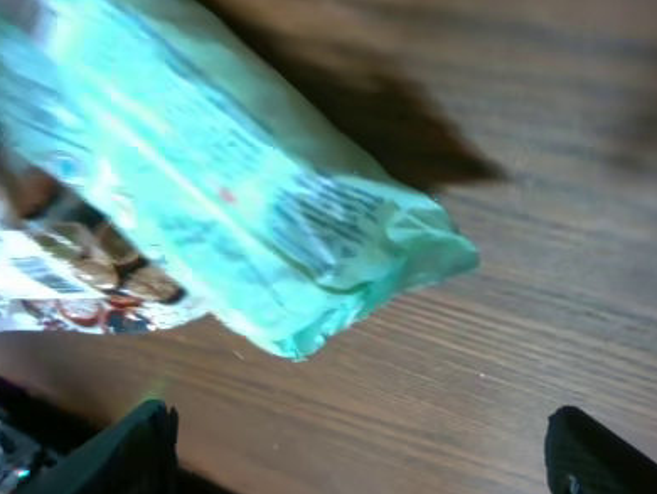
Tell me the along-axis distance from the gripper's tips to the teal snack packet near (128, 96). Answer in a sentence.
To be level with the teal snack packet near (128, 96), the gripper must still advance 4.1 cm.

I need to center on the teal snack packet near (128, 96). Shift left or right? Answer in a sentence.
To line up with the teal snack packet near (128, 96), the gripper must shift left.

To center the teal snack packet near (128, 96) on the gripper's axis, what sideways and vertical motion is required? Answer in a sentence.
The alignment correction needed for the teal snack packet near (128, 96) in the end effector's frame is 5.1 cm to the left and 5.0 cm up.

